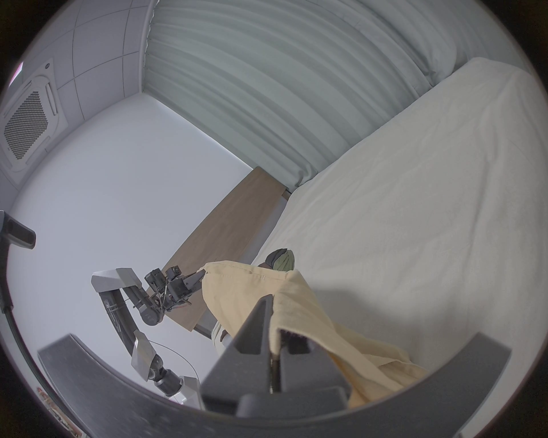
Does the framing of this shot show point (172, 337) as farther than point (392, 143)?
Yes

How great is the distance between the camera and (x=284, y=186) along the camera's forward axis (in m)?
1.533

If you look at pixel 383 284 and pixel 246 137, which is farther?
pixel 246 137

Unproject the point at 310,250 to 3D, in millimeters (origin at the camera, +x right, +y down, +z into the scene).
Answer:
(147, 120, 562)

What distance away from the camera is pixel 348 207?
1.771 feet

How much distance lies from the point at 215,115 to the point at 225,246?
122.9 cm

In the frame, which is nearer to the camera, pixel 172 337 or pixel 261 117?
pixel 172 337

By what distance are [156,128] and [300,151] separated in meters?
1.536

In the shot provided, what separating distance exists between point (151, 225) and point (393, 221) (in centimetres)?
138.7

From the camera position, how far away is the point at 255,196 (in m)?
1.353

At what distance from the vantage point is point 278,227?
1.126m

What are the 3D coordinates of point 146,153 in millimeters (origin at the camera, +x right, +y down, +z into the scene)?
(-1213, -635, 1070)

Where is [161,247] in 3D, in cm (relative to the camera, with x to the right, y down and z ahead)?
(-82.5, 20.8, 91.8)

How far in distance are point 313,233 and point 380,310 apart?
44.9 cm

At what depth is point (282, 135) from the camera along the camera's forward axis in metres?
1.146

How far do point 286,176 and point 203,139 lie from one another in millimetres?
984

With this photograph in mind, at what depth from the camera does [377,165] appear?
535mm

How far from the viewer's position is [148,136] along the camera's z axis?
1.113 meters

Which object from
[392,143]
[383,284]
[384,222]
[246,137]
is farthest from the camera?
[246,137]

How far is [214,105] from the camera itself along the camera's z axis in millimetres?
1124

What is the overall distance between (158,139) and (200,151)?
0.484 m

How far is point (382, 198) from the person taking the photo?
40.1 centimetres

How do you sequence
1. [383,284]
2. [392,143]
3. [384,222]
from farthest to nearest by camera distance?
1. [392,143]
2. [384,222]
3. [383,284]
